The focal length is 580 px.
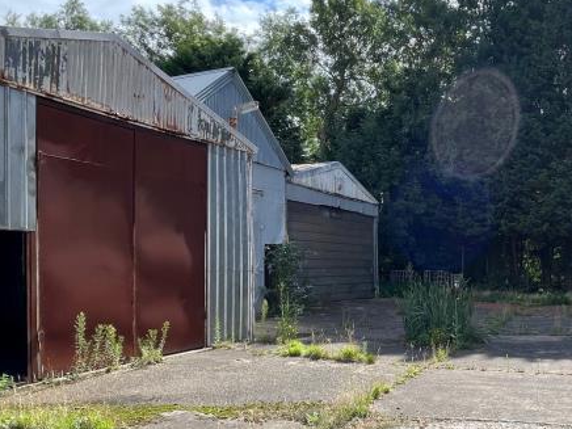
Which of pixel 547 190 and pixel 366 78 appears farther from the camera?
pixel 366 78

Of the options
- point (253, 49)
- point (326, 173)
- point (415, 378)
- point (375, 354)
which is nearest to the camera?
point (415, 378)

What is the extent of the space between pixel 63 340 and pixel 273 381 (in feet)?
6.01

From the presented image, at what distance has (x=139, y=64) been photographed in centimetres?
643

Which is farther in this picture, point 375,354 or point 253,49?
point 253,49

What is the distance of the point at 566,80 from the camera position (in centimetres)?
1555

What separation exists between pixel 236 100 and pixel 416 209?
5.75 meters

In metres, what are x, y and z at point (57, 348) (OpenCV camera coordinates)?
(-1.88, 1.18, 5.44)

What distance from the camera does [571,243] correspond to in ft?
51.3

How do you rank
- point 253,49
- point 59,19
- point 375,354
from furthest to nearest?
point 59,19, point 253,49, point 375,354

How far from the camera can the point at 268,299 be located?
11.3 m

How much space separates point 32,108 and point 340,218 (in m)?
9.64

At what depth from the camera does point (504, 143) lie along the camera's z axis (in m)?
16.1

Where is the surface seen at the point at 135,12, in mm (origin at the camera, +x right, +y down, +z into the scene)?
(-6349, -9028, 30337)

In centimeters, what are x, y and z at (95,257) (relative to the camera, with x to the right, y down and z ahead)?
(-165, 43, 582)

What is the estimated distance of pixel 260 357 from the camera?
6.51m

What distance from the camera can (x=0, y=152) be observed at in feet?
17.0

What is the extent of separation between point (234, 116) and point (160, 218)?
2.81 m

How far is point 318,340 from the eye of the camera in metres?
7.80

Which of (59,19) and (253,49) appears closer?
(253,49)

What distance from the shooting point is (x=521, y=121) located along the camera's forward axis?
1586 centimetres

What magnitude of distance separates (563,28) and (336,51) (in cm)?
1245

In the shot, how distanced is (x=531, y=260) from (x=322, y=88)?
14.0m
